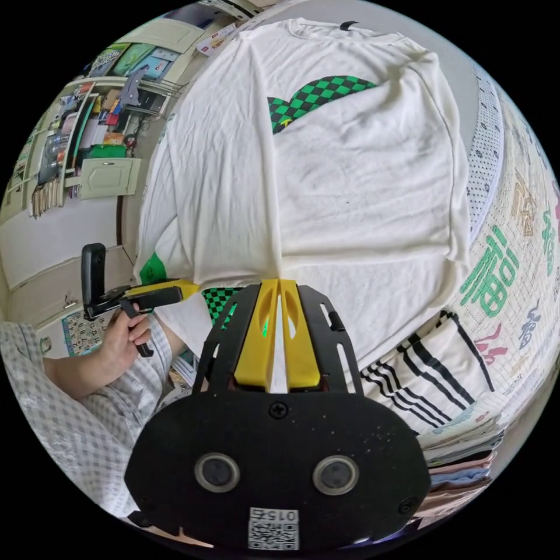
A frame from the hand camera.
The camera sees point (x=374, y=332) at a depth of 0.176 meters.
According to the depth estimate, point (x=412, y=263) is 0.134 meters from the camera.
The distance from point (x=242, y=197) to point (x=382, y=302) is 0.205 meters.
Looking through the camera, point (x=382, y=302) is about 0.160 meters away.
